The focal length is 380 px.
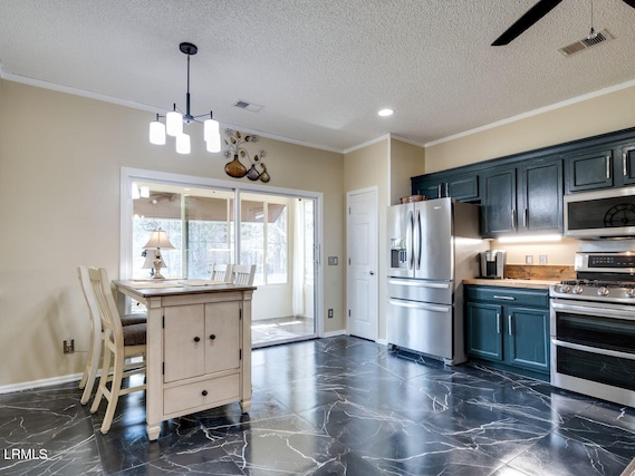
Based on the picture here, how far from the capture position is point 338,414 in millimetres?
2721

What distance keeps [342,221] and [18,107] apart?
3.81m

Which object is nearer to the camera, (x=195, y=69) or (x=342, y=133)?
(x=195, y=69)

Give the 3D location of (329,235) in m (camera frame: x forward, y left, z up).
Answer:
(5.34, -0.17, 0.03)

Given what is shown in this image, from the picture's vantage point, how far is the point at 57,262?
3.40m

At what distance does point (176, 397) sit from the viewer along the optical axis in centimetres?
243

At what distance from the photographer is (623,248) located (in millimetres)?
3221

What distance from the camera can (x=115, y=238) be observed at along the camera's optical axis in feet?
12.1

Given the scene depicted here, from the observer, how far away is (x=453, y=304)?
392cm

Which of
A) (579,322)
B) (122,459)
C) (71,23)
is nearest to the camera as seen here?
(122,459)

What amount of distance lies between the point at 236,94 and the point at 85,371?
9.36ft

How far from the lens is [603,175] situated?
3.29m

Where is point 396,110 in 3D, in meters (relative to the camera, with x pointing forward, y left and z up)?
(4.03, -0.85, 1.36)

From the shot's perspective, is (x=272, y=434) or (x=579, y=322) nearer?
(x=272, y=434)

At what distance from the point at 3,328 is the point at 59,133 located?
5.82 feet

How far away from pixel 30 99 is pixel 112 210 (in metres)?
1.16

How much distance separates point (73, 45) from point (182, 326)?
7.38 feet

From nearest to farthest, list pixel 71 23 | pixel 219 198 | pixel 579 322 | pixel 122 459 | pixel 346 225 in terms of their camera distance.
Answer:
pixel 122 459, pixel 71 23, pixel 579 322, pixel 219 198, pixel 346 225

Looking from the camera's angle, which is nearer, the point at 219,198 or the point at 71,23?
the point at 71,23

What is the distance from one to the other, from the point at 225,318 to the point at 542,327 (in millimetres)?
2773

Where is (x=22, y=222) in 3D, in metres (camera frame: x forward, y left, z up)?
(3.26, 2.56, 0.14)

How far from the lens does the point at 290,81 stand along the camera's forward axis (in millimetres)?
3374

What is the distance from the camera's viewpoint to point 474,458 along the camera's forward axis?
2.13 m
